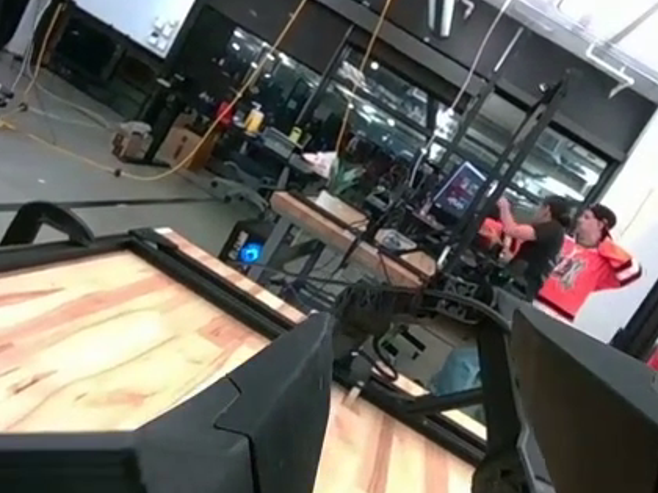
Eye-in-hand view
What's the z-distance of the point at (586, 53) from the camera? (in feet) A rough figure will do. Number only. 14
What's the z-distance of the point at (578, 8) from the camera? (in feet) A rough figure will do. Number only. 13
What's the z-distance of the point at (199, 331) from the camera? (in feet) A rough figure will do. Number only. 2
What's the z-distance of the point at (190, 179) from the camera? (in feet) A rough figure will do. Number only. 16
